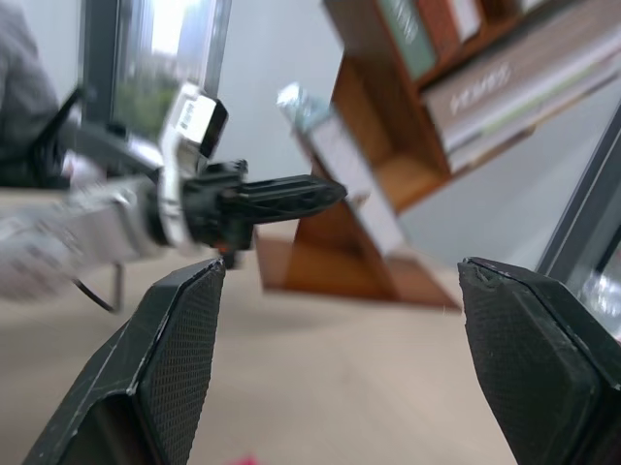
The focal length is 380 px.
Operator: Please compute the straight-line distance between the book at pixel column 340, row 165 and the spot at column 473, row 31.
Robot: About 209mm.
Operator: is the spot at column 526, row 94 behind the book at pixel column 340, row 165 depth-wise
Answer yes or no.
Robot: Yes.
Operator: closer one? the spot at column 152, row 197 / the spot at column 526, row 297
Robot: The spot at column 526, row 297.
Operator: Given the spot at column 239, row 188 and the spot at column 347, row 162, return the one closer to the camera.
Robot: The spot at column 239, row 188.
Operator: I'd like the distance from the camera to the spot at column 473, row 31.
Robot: About 403mm.
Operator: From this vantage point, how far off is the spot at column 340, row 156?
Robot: About 377mm.
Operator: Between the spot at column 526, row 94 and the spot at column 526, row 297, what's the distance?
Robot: About 464mm.
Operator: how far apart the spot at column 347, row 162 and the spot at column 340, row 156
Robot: About 11mm.
